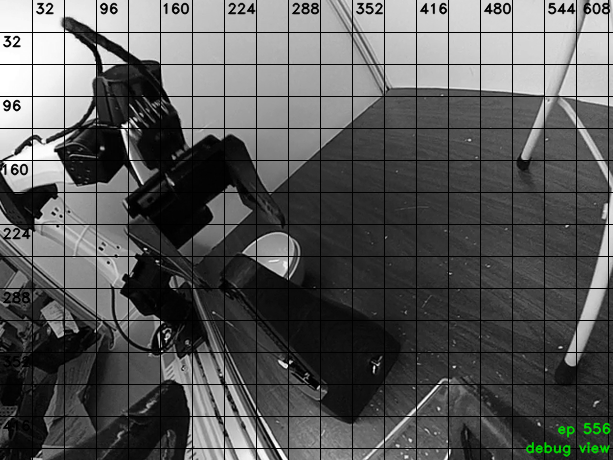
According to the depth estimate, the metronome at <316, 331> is 26.1 cm from the camera.
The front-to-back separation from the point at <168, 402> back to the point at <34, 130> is 41.1 cm.
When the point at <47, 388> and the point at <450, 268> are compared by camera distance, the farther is the point at <47, 388>.
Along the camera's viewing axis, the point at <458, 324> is 31.3 cm out.
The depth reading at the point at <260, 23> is 66.3 cm.
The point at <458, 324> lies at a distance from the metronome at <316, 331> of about 16.2 cm.
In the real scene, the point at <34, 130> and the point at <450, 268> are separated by 80.1 cm, point to point.
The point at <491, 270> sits 33.1 cm from the camera.
